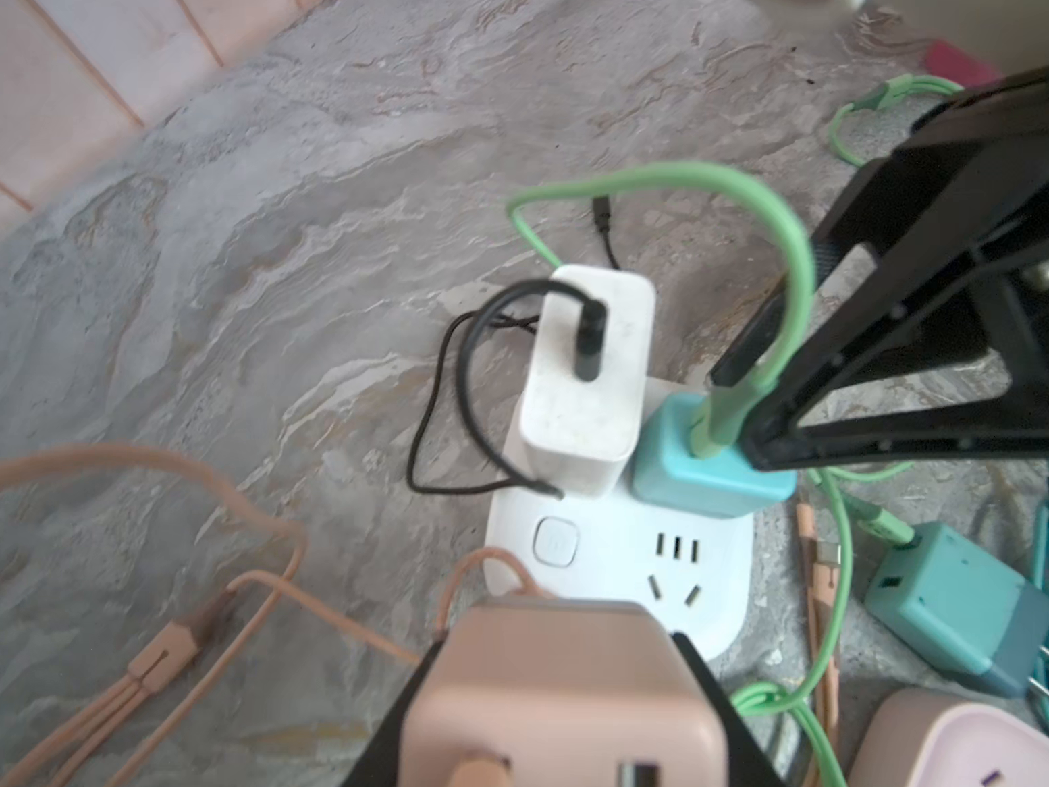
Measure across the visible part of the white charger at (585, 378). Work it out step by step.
True size ≈ 3.1 cm
Edge pixels: (529, 366), (644, 392)
Apparent size = √((644 − 529)² + (392 − 366)²) = 118 px
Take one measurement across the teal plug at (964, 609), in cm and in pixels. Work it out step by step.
True size ≈ 4.5 cm
Edge pixels: (930, 662), (998, 559)
Apparent size = √((998 − 930)² + (662 − 559)²) = 123 px
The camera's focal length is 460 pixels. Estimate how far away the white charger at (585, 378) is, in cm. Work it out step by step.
Depth = focal length × true size ÷ apparent size = 460 × 3.1 ÷ 118 = 12.1 cm
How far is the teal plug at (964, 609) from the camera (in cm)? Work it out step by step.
Depth = focal length × true size ÷ apparent size = 460 × 4.5 ÷ 123 = 16.8 cm
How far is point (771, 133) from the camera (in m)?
0.276
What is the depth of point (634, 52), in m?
0.296
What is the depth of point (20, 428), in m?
0.205
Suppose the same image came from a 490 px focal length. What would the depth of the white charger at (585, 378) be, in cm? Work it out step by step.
Depth = focal length × true size ÷ apparent size = 490 × 3.1 ÷ 118 = 12.9 cm
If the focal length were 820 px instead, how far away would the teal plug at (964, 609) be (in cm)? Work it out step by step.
Depth = focal length × true size ÷ apparent size = 820 × 4.5 ÷ 123 = 30.0 cm
